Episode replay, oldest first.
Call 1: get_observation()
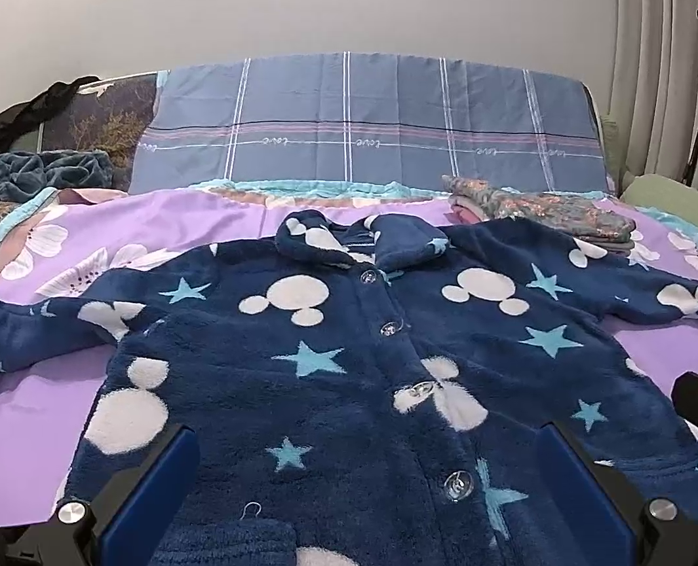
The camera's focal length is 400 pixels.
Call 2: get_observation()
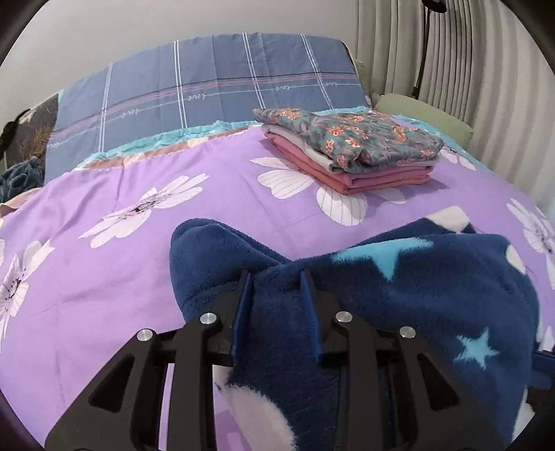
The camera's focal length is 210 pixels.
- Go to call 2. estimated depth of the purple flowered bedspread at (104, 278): 152 mm.
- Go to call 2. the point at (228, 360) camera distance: 62 mm.
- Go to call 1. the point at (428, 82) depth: 1150 mm.
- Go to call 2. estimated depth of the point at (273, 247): 180 mm.
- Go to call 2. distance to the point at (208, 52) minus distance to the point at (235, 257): 526 mm.
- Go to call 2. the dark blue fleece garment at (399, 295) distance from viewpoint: 97 mm.
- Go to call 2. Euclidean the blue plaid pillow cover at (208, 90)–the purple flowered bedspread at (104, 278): 764 mm.
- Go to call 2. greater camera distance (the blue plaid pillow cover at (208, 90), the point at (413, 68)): The point at (413, 68).
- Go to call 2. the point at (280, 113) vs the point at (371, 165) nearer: The point at (371, 165).
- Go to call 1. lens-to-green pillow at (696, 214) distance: 870 mm.
